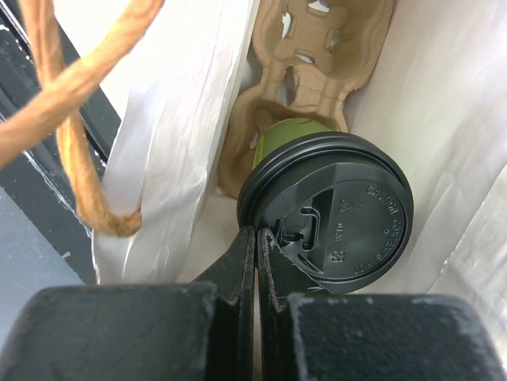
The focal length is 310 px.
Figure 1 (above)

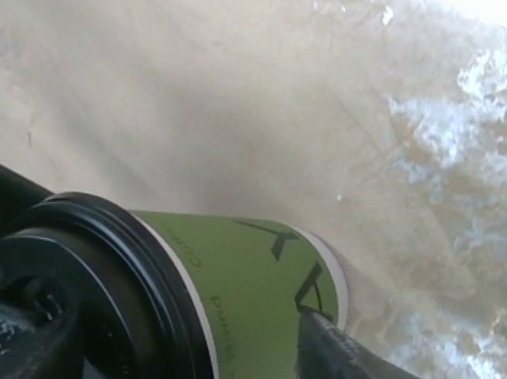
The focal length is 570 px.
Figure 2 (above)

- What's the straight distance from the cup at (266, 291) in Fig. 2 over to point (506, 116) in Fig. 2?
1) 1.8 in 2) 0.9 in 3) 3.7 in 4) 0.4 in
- 3)
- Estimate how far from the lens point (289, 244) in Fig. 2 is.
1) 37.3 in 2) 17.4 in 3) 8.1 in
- 3)
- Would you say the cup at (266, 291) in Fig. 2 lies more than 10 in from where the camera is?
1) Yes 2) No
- 2)
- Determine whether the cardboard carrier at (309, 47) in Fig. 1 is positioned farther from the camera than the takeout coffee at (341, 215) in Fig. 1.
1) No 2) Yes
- 2)
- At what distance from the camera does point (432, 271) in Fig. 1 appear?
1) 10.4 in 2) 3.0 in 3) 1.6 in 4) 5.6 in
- 4)
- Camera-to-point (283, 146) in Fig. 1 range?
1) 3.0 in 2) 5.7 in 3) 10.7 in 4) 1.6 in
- 2)
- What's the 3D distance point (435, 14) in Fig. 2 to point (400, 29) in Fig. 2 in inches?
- 0.5 in
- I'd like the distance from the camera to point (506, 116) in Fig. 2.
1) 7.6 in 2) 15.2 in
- 1)
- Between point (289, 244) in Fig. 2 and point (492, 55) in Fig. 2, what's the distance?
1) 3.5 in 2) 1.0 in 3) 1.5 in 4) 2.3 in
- 1)
